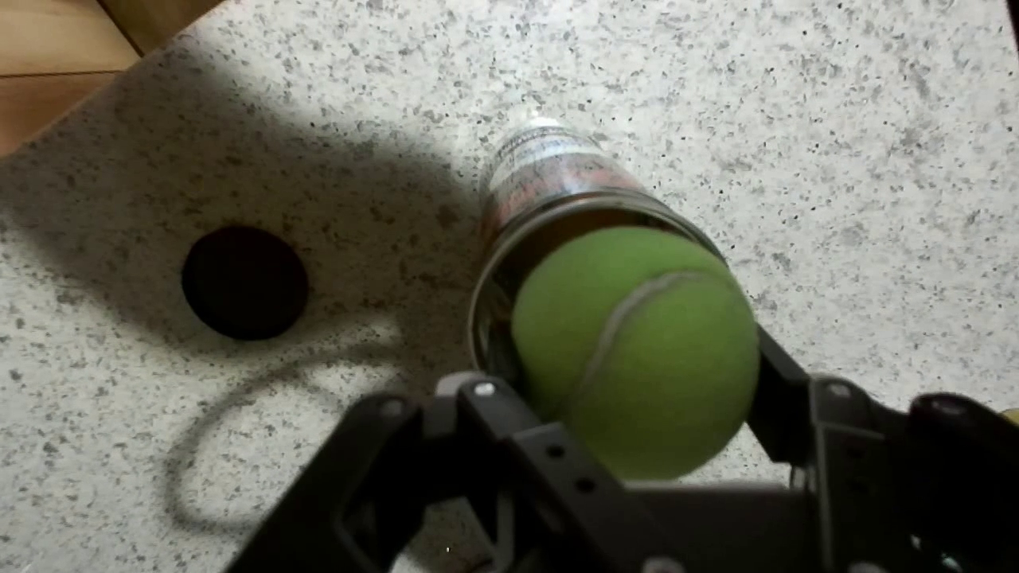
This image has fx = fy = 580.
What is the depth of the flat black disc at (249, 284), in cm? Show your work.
True size ~ 7.9 cm
Edge pixels: (188, 254), (303, 312)
Size in the image = sqrt((303 - 188)**2 + (312 - 254)**2) = 129 px
Depth = focal length * true size / size in the image = 580 * 7.9 / 129 = 35.5 cm
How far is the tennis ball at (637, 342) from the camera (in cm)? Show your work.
True size ~ 6.4 cm
Edge pixels: (539, 261), (740, 428)
Size in the image = sqrt((740 - 539)**2 + (428 - 261)**2) = 261 px
Depth = focal length * true size / size in the image = 580 * 6.4 / 261 = 14.2 cm
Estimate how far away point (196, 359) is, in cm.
40.4
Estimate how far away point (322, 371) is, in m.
0.41
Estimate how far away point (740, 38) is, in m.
0.34
